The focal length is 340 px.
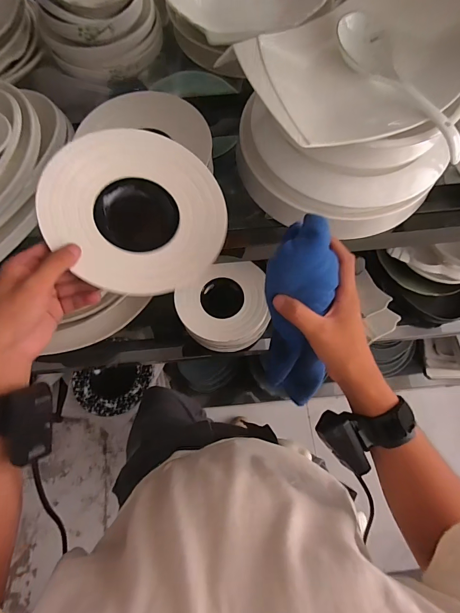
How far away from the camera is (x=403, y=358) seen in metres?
1.314

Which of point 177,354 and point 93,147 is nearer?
point 93,147

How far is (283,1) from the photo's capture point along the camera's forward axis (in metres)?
0.594

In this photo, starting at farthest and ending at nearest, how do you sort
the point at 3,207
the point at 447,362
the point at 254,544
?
the point at 447,362 > the point at 3,207 > the point at 254,544

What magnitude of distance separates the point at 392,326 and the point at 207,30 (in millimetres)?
667

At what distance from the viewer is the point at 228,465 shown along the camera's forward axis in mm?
389

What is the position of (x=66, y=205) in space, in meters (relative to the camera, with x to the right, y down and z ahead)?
(-0.171, -0.106, 0.359)

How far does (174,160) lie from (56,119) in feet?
0.925

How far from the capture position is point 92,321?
74.0 cm

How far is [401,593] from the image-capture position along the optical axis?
0.219m

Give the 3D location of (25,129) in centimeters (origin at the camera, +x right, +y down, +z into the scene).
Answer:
(-30.0, -25.9, 50.3)

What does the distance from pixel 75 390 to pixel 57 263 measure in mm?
989

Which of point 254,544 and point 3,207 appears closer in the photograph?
point 254,544

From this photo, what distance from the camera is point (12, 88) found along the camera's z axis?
1.721 ft

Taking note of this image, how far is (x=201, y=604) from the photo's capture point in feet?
0.696

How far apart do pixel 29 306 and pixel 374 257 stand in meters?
0.773

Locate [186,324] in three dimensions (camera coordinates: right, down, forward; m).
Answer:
(-0.090, 0.038, 0.714)

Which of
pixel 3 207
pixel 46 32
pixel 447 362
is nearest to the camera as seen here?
pixel 3 207

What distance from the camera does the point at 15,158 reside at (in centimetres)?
49.4

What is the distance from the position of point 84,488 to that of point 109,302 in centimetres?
93.0

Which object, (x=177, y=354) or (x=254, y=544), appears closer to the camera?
(x=254, y=544)

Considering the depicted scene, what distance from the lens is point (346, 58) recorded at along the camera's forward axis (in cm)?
42.6

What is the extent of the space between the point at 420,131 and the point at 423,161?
186mm
